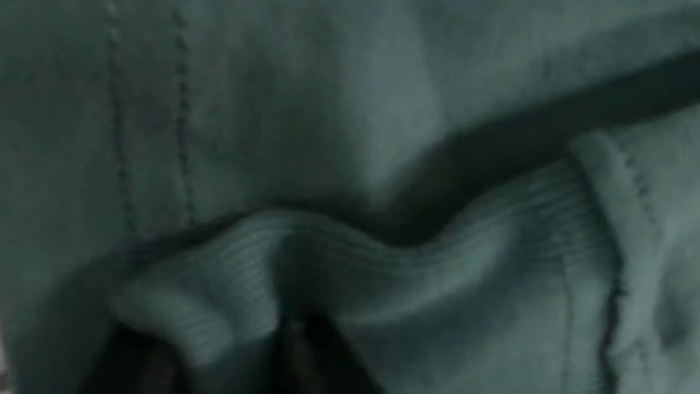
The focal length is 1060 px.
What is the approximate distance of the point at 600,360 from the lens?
4.83 inches

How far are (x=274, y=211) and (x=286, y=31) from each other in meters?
0.019

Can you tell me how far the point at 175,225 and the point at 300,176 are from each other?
13 mm

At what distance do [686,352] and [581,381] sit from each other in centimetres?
1.3

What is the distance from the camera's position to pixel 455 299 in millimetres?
115

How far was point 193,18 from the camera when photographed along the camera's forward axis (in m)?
0.096

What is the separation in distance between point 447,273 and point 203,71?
0.033 m

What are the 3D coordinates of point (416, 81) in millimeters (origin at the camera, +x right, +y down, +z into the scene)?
(6, -11, 104)

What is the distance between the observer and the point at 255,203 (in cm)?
10.6

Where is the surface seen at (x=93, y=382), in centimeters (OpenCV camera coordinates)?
(-2.3, 1.7, 9.7)

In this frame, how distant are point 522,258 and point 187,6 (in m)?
0.044

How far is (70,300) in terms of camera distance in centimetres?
10.6

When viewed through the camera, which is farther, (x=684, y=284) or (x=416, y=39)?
(x=684, y=284)

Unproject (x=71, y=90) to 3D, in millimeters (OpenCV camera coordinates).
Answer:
(-26, -10, 96)

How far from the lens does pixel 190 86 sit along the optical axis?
0.099m

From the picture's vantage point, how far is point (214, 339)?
106mm

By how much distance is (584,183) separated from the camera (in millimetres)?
112

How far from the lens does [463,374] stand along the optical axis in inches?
4.68

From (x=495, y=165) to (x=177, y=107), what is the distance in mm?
34
